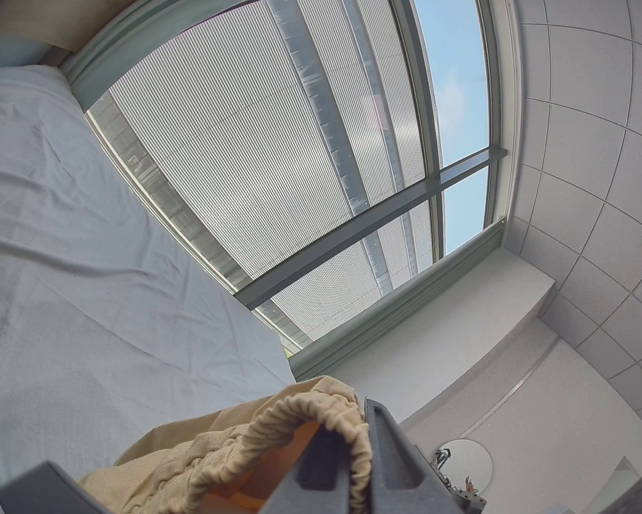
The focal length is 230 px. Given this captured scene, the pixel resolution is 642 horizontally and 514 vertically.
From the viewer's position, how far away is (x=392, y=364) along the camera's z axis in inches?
71.12

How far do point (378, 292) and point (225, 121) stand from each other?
1.65 m

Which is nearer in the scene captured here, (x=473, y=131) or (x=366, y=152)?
(x=366, y=152)

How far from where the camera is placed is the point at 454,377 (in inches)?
59.23

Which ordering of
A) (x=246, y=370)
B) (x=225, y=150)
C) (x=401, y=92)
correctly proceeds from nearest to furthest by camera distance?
(x=246, y=370) → (x=225, y=150) → (x=401, y=92)

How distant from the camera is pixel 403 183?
5.181 ft

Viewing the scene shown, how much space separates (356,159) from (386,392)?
5.964 ft

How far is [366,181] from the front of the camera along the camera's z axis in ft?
4.75

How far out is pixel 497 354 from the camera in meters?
1.82

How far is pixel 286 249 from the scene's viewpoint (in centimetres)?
147.6

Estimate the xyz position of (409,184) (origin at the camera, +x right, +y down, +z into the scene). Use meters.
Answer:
(0.653, -0.561, 1.595)

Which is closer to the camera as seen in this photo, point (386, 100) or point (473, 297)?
point (386, 100)

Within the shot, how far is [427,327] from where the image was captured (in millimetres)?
1925

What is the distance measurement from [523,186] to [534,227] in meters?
0.45

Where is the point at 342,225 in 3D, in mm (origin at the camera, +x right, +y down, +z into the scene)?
(143, -222, 1560)

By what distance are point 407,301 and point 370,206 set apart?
37.19 inches

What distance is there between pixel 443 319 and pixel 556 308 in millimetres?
1451

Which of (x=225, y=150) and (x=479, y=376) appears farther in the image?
(x=479, y=376)

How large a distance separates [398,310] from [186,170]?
1871 millimetres

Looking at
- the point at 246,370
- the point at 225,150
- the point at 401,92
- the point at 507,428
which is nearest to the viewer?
the point at 246,370

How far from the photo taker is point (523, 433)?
4.085 feet

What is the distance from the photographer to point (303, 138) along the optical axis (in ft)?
3.81

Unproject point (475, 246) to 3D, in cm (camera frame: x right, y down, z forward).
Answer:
(156.9, -14.1, 198.5)
